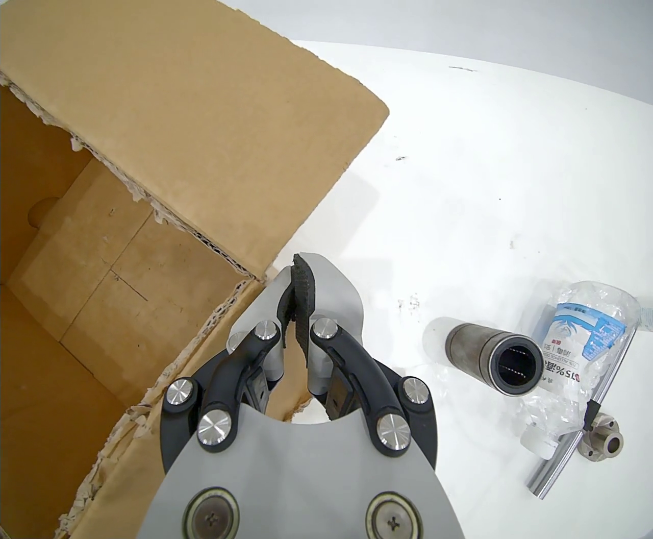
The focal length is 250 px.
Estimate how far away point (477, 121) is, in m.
0.291
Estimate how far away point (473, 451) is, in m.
0.257
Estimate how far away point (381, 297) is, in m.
0.277
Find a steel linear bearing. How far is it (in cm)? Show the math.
Location: (484, 357)
Edges: (485, 383), (502, 330)
Size in the image = √((502 - 485)² + (383 - 330)²) = 56 px
Real size ≈ 4.8 cm
Depth = focal length × real size / size in the image = 250 × 4.8 / 56 = 21.4 cm
